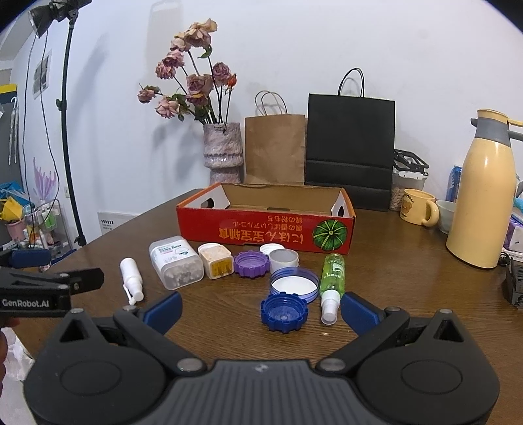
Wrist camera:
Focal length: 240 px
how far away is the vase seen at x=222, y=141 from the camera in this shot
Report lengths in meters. I'd say 0.721 m.
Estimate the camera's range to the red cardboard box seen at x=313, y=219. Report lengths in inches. The camera is 15.8 in from the red cardboard box seen at x=313, y=219.
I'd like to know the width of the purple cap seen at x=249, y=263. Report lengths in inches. roughly 2.1 in
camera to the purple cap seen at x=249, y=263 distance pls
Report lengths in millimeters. About 366 mm from the camera.
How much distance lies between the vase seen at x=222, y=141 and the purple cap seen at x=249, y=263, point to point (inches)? Roughly 19.8 in in a straight line.
